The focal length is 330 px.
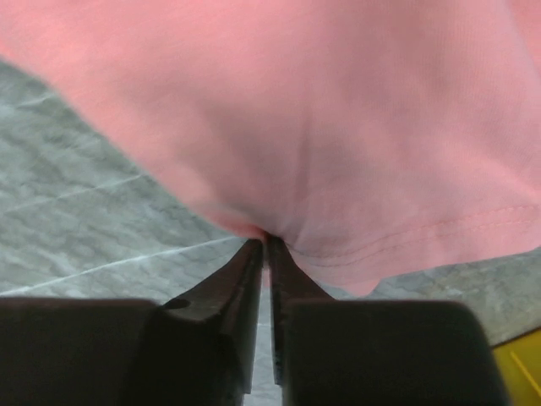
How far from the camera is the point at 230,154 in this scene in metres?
0.105

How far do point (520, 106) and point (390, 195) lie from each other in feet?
0.150

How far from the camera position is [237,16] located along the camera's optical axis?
8.0cm

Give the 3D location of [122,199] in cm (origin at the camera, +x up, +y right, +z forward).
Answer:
(0.1, -5.9, 12.6)

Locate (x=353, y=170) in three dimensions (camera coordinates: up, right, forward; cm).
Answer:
(1.0, 2.6, 11.2)

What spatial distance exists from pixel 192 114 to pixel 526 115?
0.322 ft

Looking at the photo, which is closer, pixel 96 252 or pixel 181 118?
pixel 181 118

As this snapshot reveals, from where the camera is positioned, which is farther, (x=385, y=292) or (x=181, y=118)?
(x=385, y=292)

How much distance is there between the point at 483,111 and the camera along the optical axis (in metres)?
0.097

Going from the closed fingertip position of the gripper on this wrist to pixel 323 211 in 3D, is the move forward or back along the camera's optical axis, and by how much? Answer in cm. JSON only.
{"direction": "back", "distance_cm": 2.6}

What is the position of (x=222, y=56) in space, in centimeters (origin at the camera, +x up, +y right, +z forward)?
(3.7, -1.4, 8.5)

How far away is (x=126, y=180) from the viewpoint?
122 millimetres

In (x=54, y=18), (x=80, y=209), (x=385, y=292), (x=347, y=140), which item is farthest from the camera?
(x=385, y=292)

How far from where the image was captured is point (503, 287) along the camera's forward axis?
0.686 ft

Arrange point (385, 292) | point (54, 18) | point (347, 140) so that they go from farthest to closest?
point (385, 292) > point (347, 140) > point (54, 18)

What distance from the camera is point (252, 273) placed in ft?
0.346

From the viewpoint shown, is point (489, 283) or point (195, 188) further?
point (489, 283)

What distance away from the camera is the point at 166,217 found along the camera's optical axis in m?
0.135

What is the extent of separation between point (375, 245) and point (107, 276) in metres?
0.119

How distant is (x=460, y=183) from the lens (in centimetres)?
11.3

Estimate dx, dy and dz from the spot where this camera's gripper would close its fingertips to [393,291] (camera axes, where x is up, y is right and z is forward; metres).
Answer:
(-0.034, 0.073, 0.043)

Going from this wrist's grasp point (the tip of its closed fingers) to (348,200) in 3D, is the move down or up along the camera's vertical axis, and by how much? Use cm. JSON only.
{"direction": "up", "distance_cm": 1.9}

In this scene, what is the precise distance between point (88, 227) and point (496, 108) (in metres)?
0.149

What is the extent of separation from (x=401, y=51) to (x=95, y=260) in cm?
14.1

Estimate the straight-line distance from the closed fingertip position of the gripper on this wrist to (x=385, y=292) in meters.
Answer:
0.087

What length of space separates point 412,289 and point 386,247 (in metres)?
0.076

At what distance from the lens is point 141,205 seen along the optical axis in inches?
5.09
